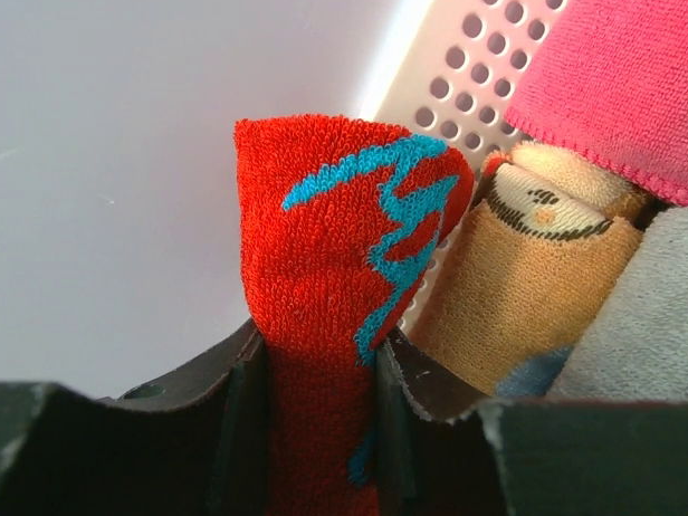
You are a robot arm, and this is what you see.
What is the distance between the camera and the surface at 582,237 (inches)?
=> 5.0 inches
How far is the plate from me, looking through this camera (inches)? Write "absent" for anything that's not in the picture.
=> absent
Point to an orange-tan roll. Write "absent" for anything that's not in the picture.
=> 525,274
